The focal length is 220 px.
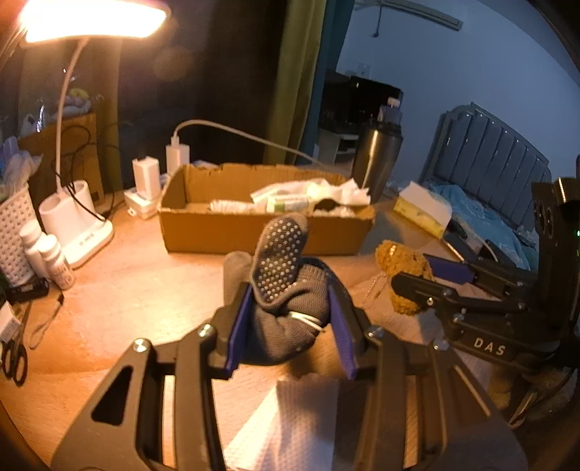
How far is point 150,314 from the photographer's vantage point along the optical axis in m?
0.178

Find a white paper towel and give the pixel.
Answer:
(290, 428)

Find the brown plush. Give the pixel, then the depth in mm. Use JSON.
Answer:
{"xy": [402, 268], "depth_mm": 165}

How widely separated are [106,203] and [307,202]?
0.357m

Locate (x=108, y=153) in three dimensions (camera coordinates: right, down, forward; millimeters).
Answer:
(-374, -167, 326)

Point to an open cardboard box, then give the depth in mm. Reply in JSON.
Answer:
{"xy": [254, 232], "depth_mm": 242}

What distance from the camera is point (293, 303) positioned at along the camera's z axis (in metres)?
0.108

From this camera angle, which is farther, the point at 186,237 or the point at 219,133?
the point at 219,133

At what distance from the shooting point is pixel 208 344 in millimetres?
71

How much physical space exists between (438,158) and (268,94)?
1.642 metres

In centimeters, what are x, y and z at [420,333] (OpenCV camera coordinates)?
(15.4, 11.6, 20.7)

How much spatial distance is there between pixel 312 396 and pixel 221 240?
0.610 ft

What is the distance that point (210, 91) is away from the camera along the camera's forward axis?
656 millimetres

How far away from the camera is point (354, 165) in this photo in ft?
1.381

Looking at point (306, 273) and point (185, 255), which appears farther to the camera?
point (185, 255)

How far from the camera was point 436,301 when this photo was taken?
0.121m

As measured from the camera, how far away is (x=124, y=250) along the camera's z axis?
233 mm

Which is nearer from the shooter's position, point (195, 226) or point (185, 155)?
point (195, 226)

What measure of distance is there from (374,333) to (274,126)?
3.045ft

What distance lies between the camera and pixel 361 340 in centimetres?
7.2
